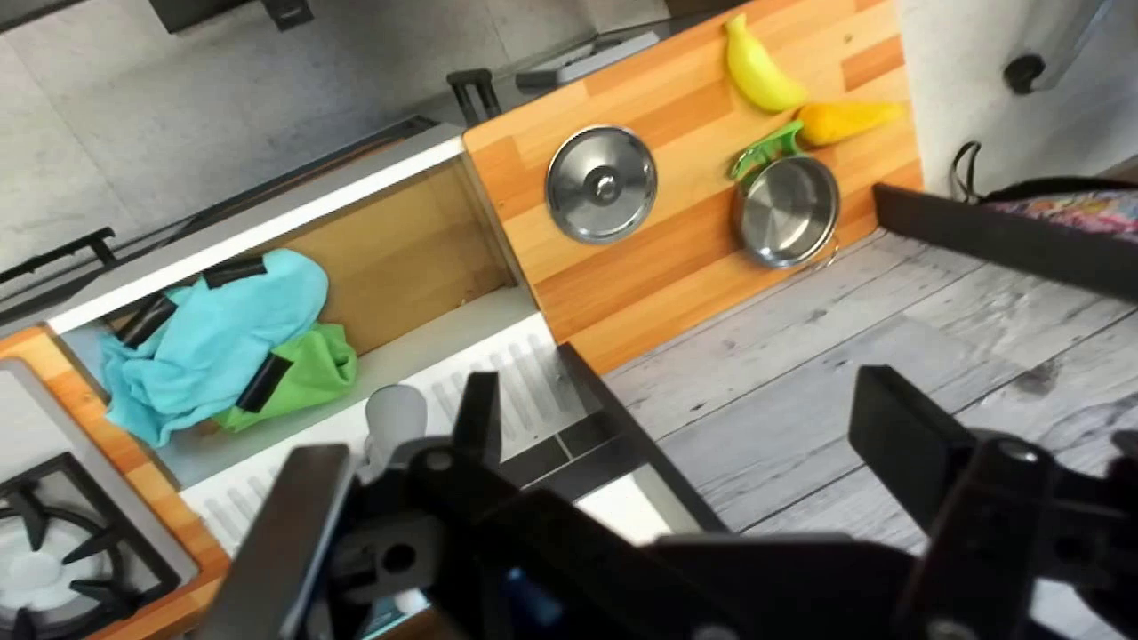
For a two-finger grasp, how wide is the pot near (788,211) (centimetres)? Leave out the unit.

9.4

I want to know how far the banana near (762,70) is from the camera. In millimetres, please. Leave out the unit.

521

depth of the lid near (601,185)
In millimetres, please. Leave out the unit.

527

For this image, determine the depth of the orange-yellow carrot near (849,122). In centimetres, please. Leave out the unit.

54.3

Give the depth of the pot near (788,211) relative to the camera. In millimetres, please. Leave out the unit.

582

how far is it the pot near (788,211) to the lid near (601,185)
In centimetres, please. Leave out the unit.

17.9

